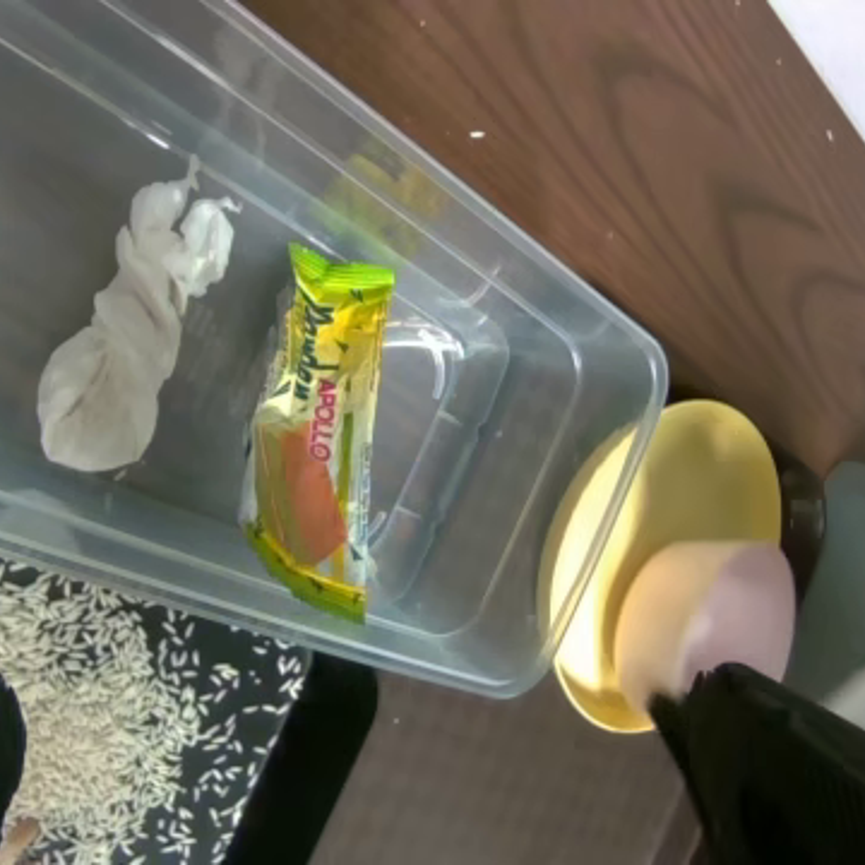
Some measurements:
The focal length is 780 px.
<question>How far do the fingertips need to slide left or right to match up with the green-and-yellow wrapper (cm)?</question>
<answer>left: 1.1 cm</answer>
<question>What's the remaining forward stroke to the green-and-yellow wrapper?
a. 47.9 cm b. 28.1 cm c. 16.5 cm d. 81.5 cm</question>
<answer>c</answer>
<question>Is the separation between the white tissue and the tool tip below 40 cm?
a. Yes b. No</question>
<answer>a</answer>
